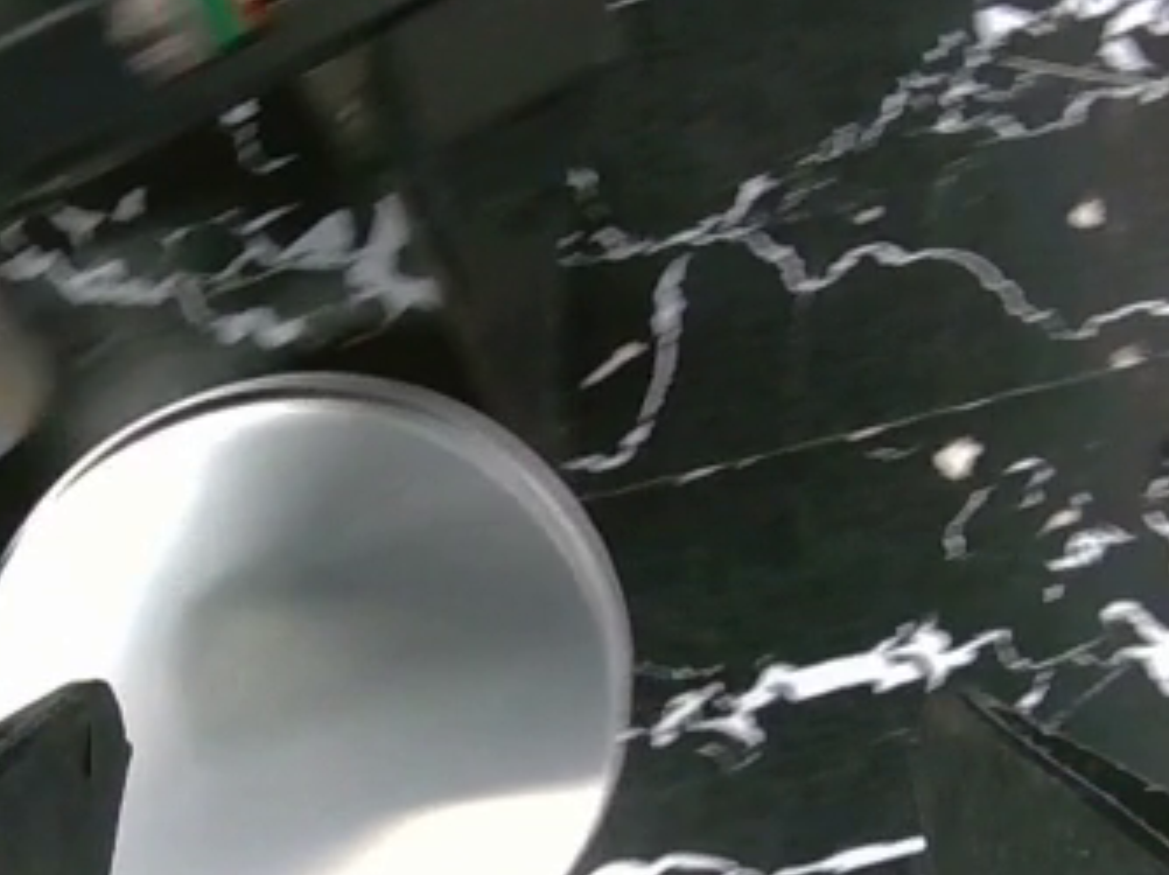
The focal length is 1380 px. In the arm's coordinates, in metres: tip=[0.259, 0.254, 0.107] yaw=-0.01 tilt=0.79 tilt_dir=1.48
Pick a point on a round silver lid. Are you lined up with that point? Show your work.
Round silver lid: at (351, 614)
Going straight down, the gripper lands at: (501, 673)
Offset right in the image: about -0.019 m
Offset up in the image: about 0.009 m
Image right, in the arm's axes = (cos(yaw), sin(yaw)) = (cos(-0.01), sin(-0.01)) = (1.000, -0.010)
Image up, in the arm's axes = (-sin(yaw), cos(yaw)) = (0.010, 1.000)
Move = offset right * image right + offset up * image up = -0.019 * (1.000, -0.010) + 0.009 * (0.010, 1.000) = (-0.019, 0.009) m
Goal = tip + move = (0.259, 0.254) + (-0.019, 0.009) = (0.240, 0.263) m
Distance to move = sqrt((-0.019)^2 + 0.009^2) = 0.021 m
Lined up (within 0.02 m)? 0.021 >= 0.02, so no
